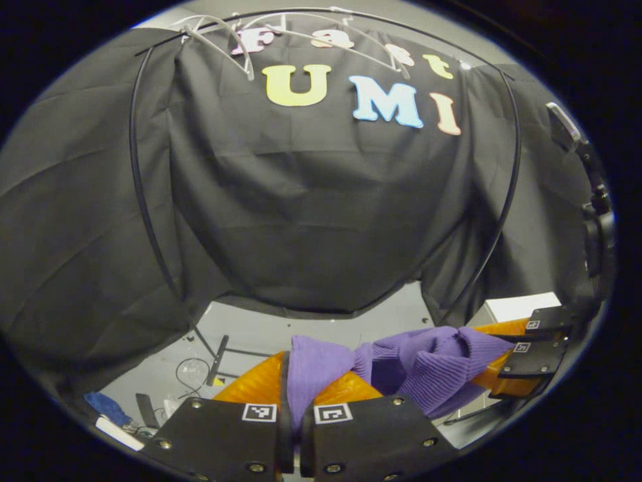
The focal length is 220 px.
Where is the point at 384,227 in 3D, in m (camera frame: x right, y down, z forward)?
(0.300, -0.070, 0.980)

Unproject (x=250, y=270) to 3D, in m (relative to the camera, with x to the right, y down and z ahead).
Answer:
(-0.366, 0.174, 1.063)

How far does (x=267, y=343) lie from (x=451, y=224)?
3.866ft

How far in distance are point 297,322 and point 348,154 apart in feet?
3.183

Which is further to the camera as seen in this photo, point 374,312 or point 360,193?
point 374,312

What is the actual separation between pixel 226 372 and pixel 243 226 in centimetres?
81.1

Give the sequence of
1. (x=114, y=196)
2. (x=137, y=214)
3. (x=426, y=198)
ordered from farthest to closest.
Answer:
(x=426, y=198), (x=137, y=214), (x=114, y=196)

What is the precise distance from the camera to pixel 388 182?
34.59 inches

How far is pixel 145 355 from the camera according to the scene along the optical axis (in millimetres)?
684

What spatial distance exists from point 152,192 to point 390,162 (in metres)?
1.111

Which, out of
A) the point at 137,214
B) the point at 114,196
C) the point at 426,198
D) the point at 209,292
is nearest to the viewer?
the point at 114,196

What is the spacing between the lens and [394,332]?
1.089 metres

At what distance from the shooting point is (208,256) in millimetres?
1054

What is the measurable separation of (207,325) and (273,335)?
0.355 m

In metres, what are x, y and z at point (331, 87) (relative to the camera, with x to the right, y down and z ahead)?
(0.081, -0.794, 0.738)

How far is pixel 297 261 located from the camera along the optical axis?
3.409ft

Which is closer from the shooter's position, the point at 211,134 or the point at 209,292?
the point at 211,134

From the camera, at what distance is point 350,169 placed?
0.850 m

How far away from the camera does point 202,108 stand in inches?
27.97

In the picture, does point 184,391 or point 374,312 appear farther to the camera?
point 374,312

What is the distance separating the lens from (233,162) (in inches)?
32.21

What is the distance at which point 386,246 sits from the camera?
1.033 m

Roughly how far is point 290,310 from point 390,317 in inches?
23.77
